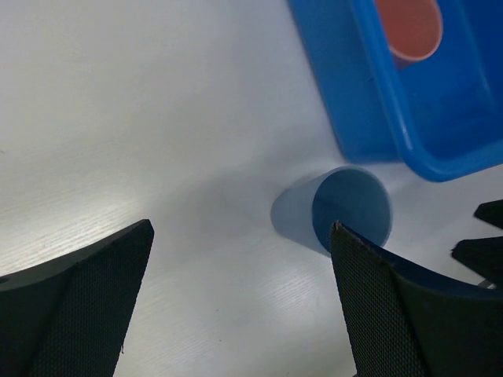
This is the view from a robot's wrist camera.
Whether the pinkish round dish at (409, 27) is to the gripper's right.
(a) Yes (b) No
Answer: (a)
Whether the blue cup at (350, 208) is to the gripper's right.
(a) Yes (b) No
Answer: (a)
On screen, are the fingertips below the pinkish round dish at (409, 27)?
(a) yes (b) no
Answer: (a)
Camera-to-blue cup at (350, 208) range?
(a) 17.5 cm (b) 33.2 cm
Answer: (b)
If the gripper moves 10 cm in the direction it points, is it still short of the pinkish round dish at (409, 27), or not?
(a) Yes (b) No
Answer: (a)
